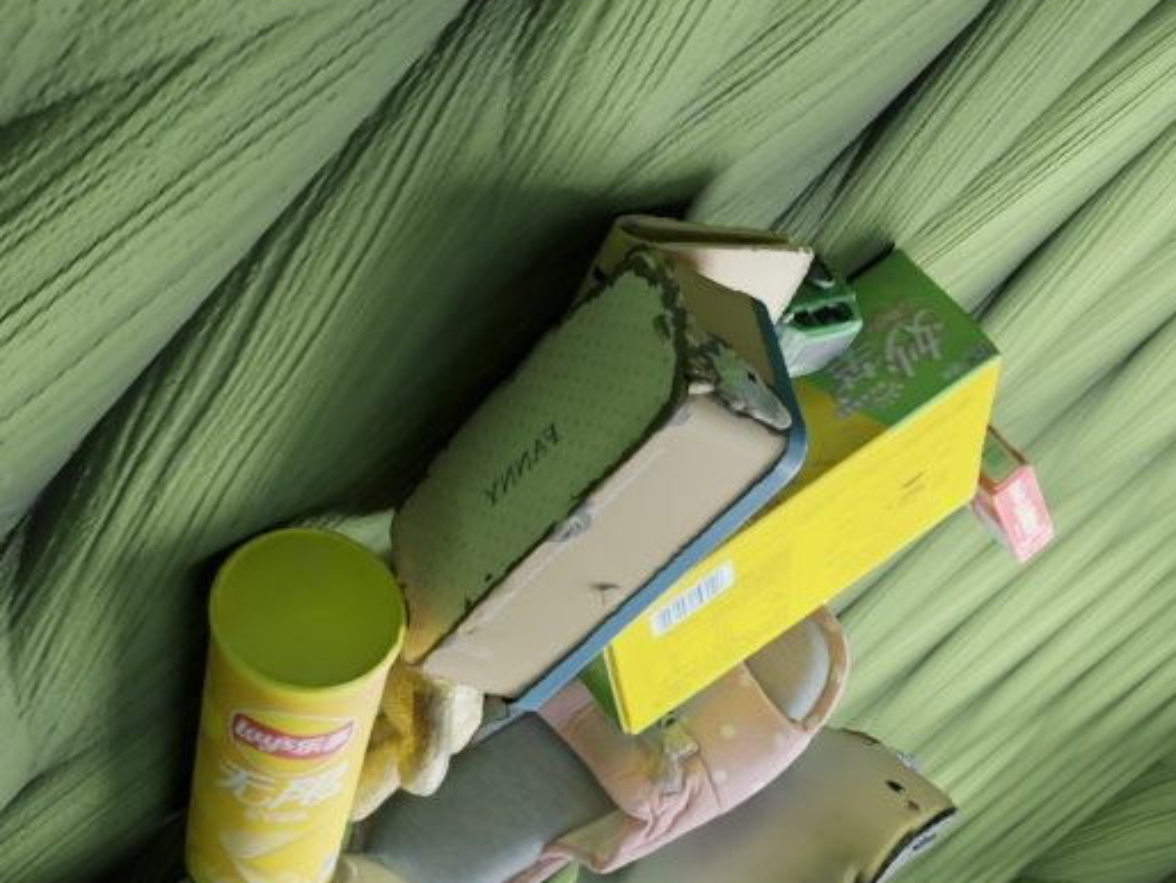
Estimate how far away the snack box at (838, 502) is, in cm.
94.8
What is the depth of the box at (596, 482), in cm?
75.9
